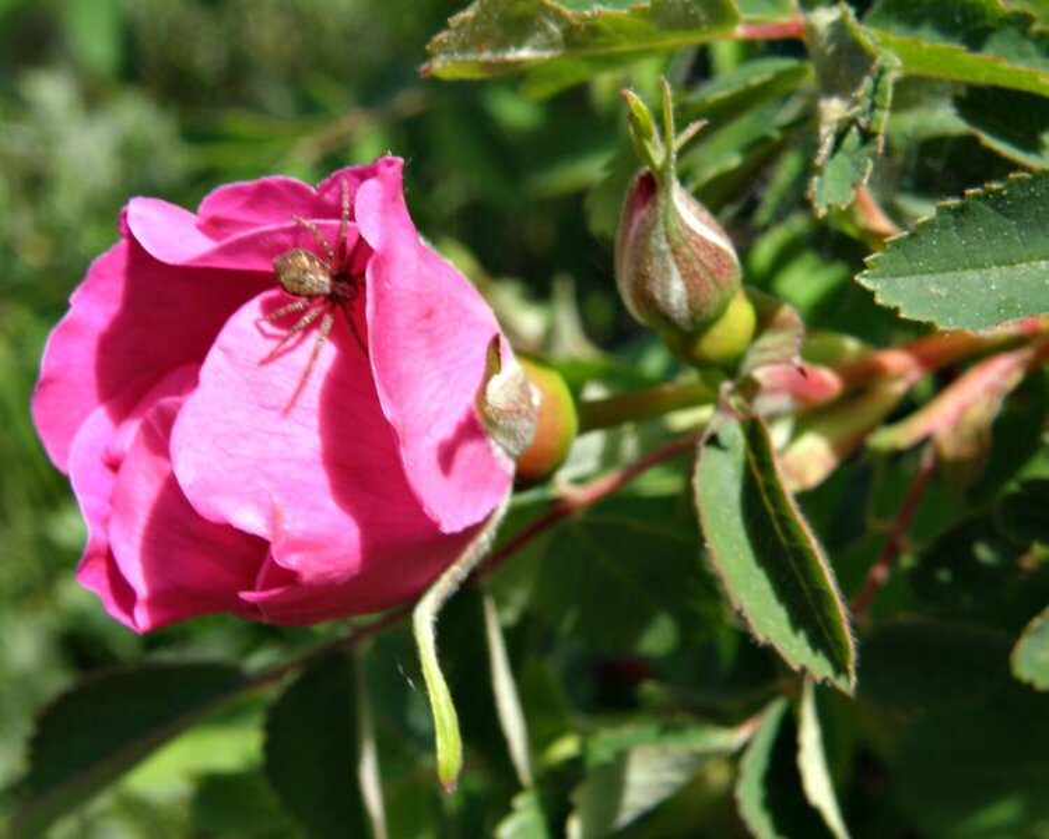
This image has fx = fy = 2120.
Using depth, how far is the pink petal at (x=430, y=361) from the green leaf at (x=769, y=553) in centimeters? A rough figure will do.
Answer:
Around 3cm, point to point.
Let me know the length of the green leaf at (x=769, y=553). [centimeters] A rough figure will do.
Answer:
Looks like 2cm.
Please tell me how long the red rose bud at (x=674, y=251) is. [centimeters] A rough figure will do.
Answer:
I'd guess 2cm.
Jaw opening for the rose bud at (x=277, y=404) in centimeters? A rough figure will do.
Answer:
About 3cm.
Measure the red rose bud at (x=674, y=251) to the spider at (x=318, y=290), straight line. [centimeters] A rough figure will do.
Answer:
Estimated: 3cm.
